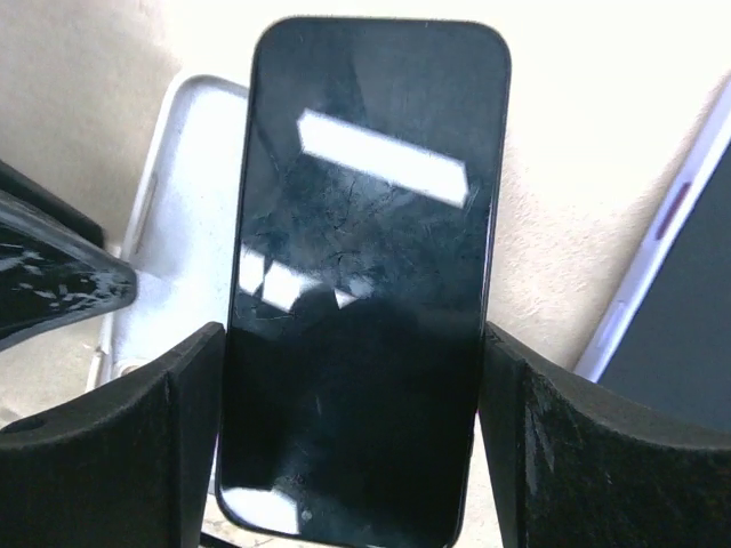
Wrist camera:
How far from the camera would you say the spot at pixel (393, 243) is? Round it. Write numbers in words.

Five inches.

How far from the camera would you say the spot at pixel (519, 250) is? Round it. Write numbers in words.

Seven inches.

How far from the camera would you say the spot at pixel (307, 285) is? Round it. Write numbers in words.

Five inches.

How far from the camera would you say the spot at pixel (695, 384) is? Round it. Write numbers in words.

Seven inches.

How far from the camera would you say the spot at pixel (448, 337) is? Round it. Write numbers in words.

Five inches.

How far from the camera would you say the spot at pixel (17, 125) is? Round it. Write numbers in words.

Six inches.

